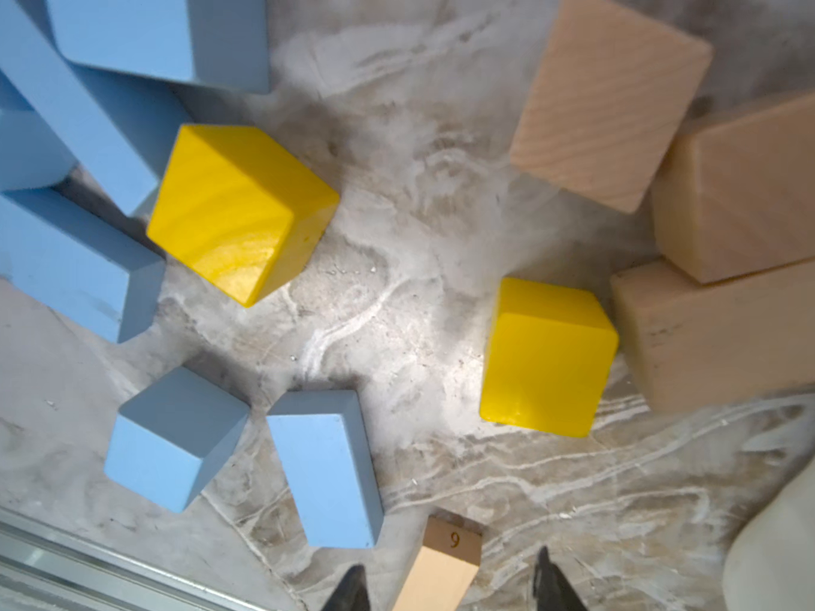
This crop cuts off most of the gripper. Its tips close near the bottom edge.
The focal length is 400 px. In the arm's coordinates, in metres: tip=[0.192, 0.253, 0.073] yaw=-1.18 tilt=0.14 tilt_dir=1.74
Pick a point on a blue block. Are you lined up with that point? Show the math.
Blue block: at (316, 420)
Spot straight below the gripper: (479, 433)
Error right in the picture ≈ -0.054 m
Error up in the picture ≈ 0.010 m
Picture right, in the arm's axes = (cos(yaw), sin(yaw)) = (cos(-1.18), sin(-1.18)) = (0.381, -0.925)
Picture up, in the arm's axes = (-sin(yaw), cos(yaw)) = (0.925, 0.381)
Move = error right * picture right + error up * picture up = -0.054 * (0.381, -0.925) + 0.010 * (0.925, 0.381) = (-0.011, 0.054) m
Target = tip + move = (0.192, 0.253) + (-0.011, 0.054) = (0.181, 0.307) m
Distance to move = sqrt((-0.011)^2 + 0.054^2) = 0.055 m
Lined up (within 0.02 m)? 0.055 >= 0.02, so no
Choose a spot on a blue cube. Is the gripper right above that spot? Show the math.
Blue cube: at (180, 423)
Spot straight below the gripper: (479, 433)
Error right in the picture ≈ -0.100 m
Error up in the picture ≈ 0.010 m
Picture right, in the arm's axes = (cos(yaw), sin(yaw)) = (cos(-1.18), sin(-1.18)) = (0.381, -0.925)
Picture up, in the arm's axes = (-sin(yaw), cos(yaw)) = (0.925, 0.381)
Move = error right * picture right + error up * picture up = -0.100 * (0.381, -0.925) + 0.010 * (0.925, 0.381) = (-0.029, 0.096) m
Target = tip + move = (0.192, 0.253) + (-0.029, 0.096) = (0.163, 0.349) m
Distance to move = sqrt((-0.029)^2 + 0.096^2) = 0.100 m
Lined up (within 0.02 m)? 0.100 >= 0.02, so no
